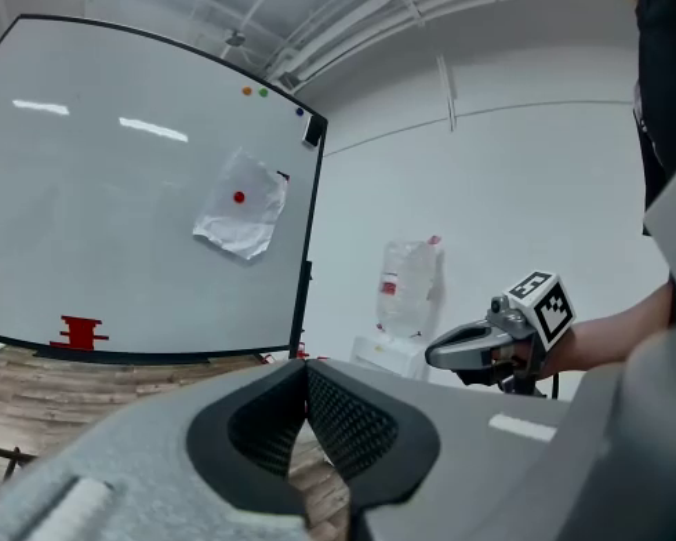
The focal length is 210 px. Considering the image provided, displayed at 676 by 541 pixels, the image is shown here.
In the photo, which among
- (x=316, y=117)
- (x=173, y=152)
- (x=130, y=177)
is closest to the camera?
(x=130, y=177)

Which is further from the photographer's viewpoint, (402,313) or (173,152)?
(402,313)

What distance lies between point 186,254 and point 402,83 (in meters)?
1.92

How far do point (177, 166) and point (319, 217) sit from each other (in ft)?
4.72

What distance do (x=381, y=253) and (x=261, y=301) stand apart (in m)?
0.92

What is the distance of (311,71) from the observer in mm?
1406

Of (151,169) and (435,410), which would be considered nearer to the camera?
(435,410)

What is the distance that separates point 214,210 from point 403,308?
34.41 inches

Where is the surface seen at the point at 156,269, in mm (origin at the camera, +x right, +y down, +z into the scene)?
(-445, 3, 400)

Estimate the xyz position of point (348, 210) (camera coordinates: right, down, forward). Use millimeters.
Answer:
(86, -465, 1587)

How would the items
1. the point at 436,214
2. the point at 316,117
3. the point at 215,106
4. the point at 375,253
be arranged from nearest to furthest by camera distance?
the point at 215,106
the point at 316,117
the point at 436,214
the point at 375,253

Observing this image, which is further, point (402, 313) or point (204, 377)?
point (204, 377)

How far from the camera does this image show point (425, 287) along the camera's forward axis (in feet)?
3.19

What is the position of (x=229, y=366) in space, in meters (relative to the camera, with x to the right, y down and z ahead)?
(-1.071, 1.000, 1.845)

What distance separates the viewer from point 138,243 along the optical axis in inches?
14.23

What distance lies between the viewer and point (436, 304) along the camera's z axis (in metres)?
1.09

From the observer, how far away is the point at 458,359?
0.771 feet

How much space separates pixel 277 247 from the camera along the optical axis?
0.65 m

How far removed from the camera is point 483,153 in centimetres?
96.6

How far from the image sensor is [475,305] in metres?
0.97

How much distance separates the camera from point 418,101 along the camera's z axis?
4.004 feet

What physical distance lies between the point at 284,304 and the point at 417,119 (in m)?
1.49

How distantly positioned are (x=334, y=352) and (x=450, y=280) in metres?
0.93
